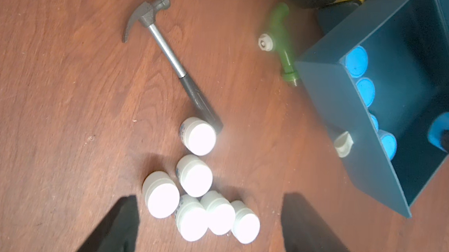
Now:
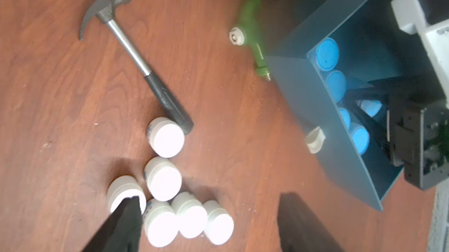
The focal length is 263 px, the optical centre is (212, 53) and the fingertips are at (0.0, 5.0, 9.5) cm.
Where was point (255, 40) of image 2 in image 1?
[282, 47]
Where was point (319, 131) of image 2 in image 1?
[348, 136]
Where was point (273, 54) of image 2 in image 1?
[303, 60]
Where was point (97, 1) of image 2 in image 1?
[140, 7]
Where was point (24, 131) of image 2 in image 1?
[72, 124]
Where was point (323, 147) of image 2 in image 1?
[351, 151]
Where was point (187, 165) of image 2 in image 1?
[215, 165]
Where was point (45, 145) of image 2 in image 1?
[89, 138]
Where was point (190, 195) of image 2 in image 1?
[218, 193]
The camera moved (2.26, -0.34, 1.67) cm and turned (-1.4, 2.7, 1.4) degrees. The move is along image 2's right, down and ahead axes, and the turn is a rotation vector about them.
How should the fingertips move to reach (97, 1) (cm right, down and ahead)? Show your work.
In image 1: (140, 7)
Lens distortion: small
Corrected for the turn = (140, 7) rotated by (1.4, -2.7, -1.4) degrees = (125, 2)
Shift in x = 125 - 97 = 28 px
Pixels from centre = 125 - 212 = -87 px
Depth = (focal length * move right - pixels from centre * move ahead) / shift = (263 * 2.26 - (-87) * 1.67) / 28 = (594.38 - (-145.29)) / 28 = 739.67 / 28 = 26.4 cm
Right of the camera ~ -11.6 cm
Down from the camera ~ -4.9 cm
Offset = (right, down, depth) - fingertips = (-11.6, -4.9, 26.4) - (0.0, 5.0, 9.5) = (-11.6, -9.9, 16.9) cm
Between the fingers? no
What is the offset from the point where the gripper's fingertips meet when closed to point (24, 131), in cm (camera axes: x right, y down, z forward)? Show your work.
In image 1: (72, 124)
Lens distortion: small
Corrected for the turn = (72, 124) rotated by (1.4, -2.7, -1.4) degrees = (58, 123)
Shift in x = 58 - 24 = 34 px
Pixels from centre = 58 - 212 = -154 px
Depth = (focal length * move right - pixels from centre * move ahead) / shift = (263 * 2.26 - (-154) * 1.67) / 34 = (594.38 - (-257.18)) / 34 = 851.56 / 34 = 25.0 cm
Right of the camera ~ -17.9 cm
Down from the camera ~ 6.9 cm
Offset = (right, down, depth) - fingertips = (-17.9, 6.9, 25.0) - (0.0, 5.0, 9.5) = (-17.9, 1.9, 15.5) cm
Between the fingers? no
